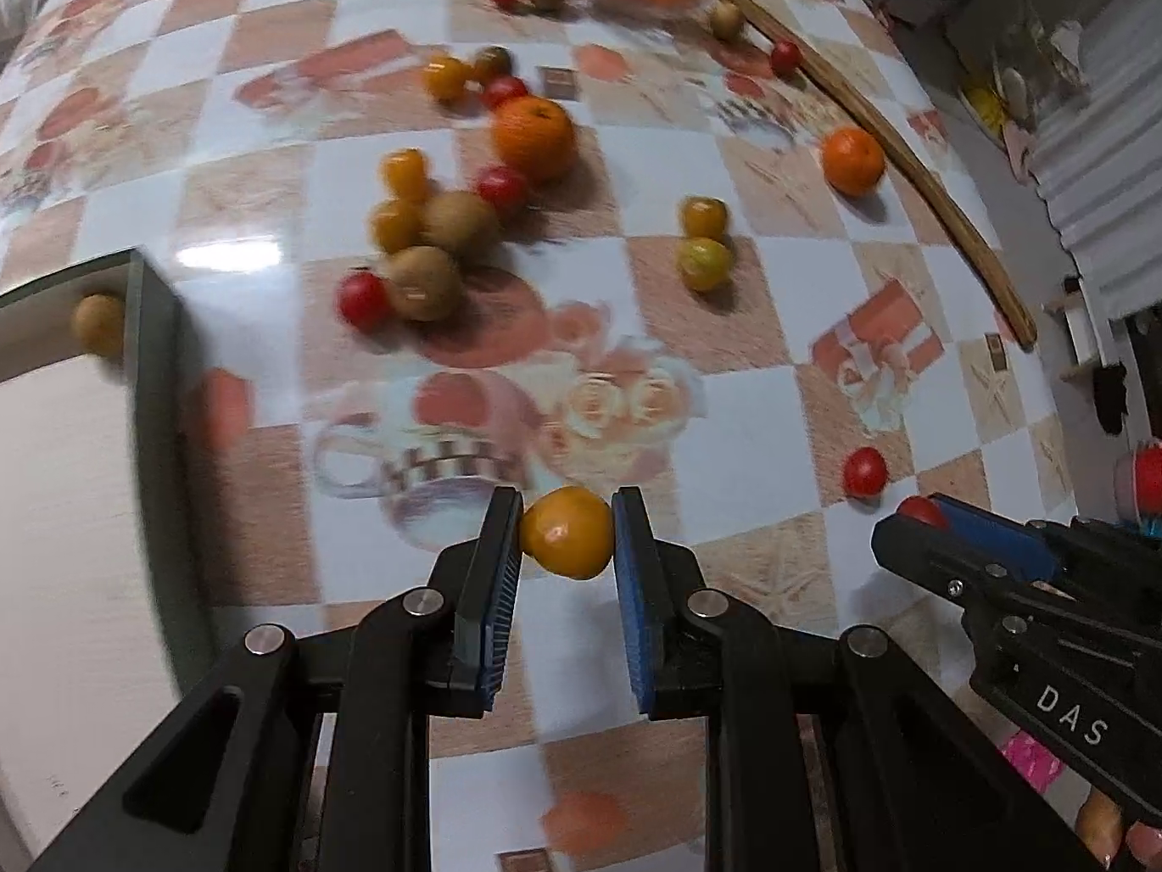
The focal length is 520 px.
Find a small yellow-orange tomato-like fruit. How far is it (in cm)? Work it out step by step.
Location: (567, 532)
Edges: (567, 485), (567, 578)
Span in the image = 578 - 485 = 93 px
Physical span ≈ 2.0 cm
Depth = focal length * physical span / span in the image = 520 * 2.0 / 93 = 11.2 cm
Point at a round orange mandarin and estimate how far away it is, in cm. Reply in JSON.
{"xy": [533, 137], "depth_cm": 19.0}
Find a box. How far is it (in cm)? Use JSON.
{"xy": [156, 332], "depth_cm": 14.5}
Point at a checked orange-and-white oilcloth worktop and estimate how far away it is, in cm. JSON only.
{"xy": [733, 332], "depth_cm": 21.2}
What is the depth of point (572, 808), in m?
0.142
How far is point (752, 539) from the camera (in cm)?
18.7
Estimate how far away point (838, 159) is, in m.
0.236
